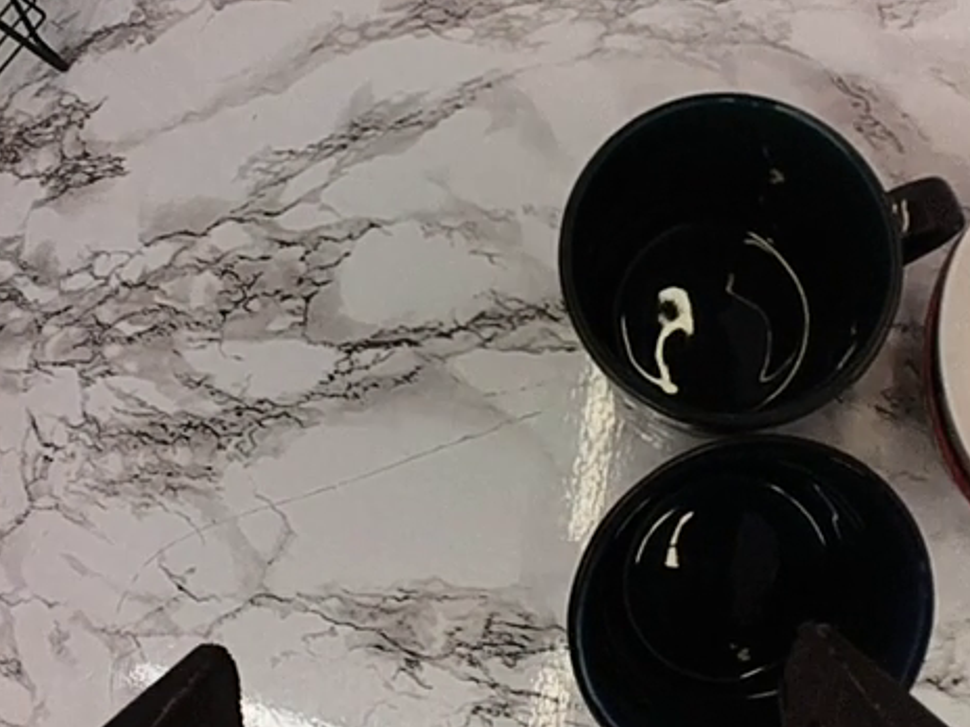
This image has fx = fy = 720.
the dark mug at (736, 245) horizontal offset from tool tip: 8.5 centimeters right
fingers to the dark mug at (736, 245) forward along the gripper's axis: 17.3 centimeters
